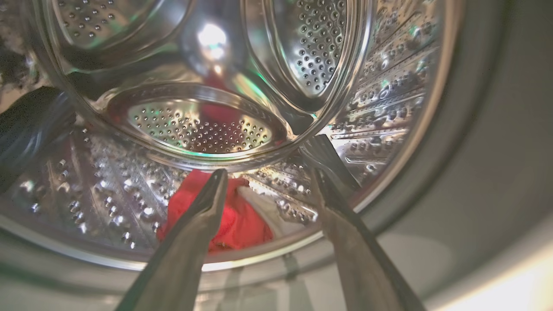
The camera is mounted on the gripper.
In this image, which is closer: the point at [60, 240] or the point at [43, 291]?
the point at [43, 291]
How far into the scene is the point at [74, 264], counting from the camera?
about 6.7 inches
What's the 3D distance the point at [60, 240] to the point at [74, 264]?
about 0.9 inches
